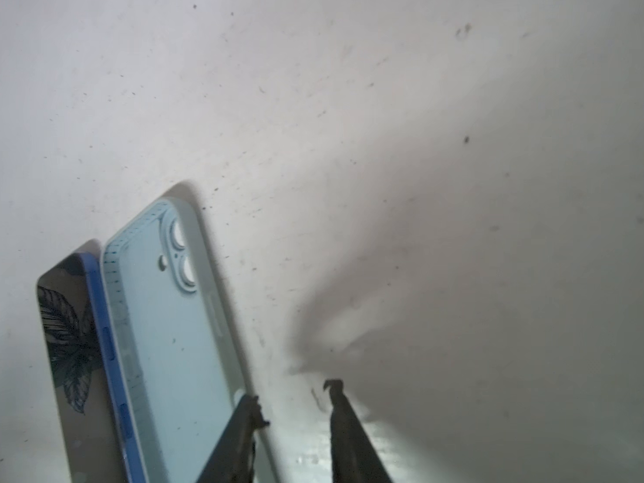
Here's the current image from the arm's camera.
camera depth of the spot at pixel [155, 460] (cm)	15
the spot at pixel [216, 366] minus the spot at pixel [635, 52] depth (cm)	5
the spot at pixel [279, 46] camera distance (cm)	11
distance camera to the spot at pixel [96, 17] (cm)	17
